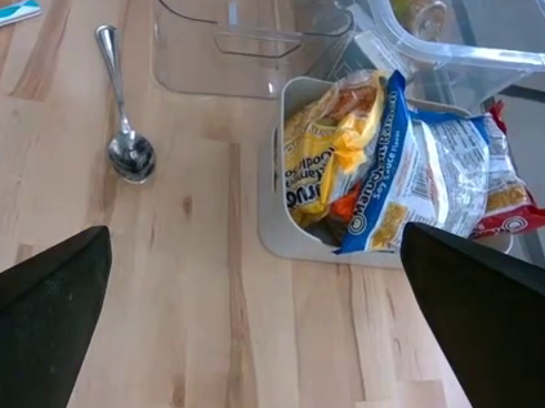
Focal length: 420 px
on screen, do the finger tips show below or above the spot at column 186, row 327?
above
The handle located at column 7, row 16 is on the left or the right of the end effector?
left
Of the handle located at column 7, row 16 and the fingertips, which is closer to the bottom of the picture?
the fingertips
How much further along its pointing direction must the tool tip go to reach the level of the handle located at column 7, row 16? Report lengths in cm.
about 31.4 centimeters
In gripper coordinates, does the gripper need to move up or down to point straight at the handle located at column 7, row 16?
up
